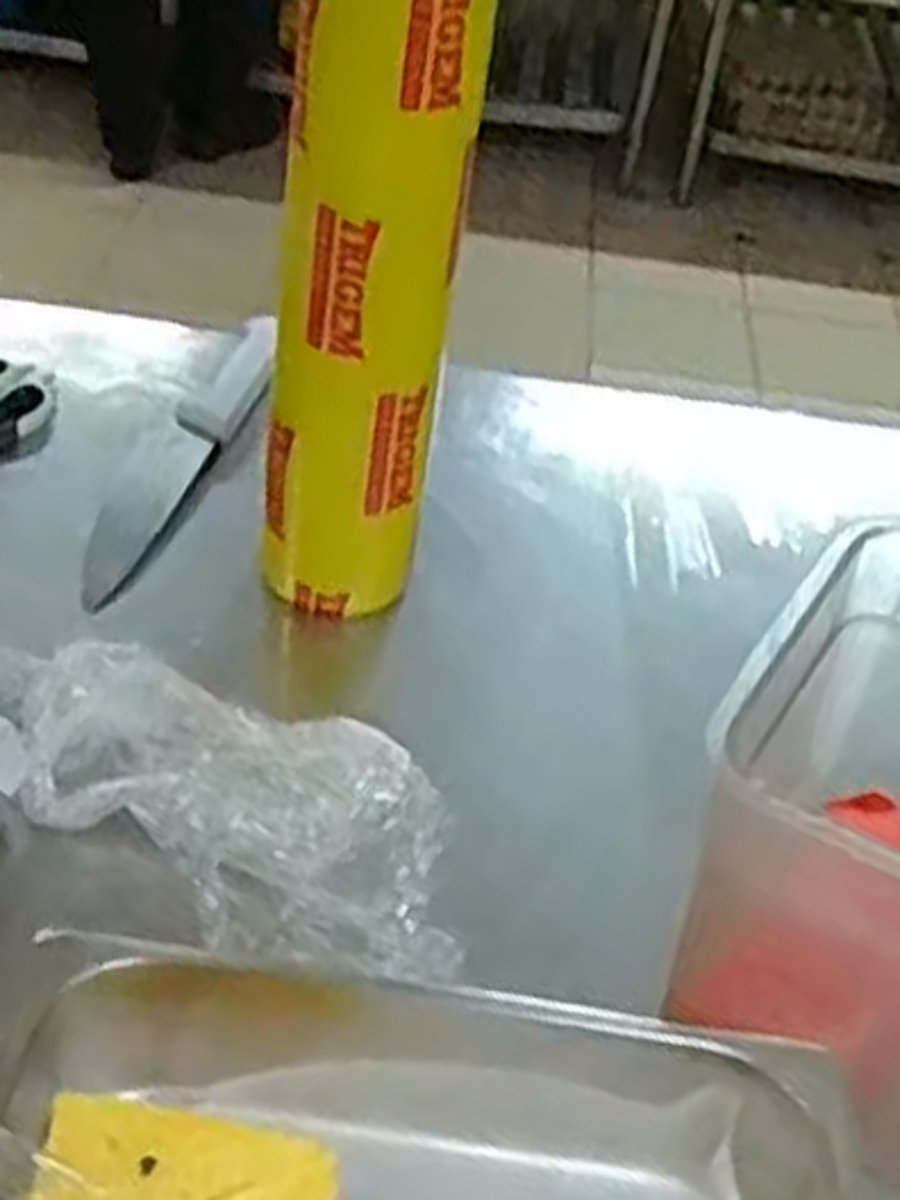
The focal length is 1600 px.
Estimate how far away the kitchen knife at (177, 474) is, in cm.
99.6
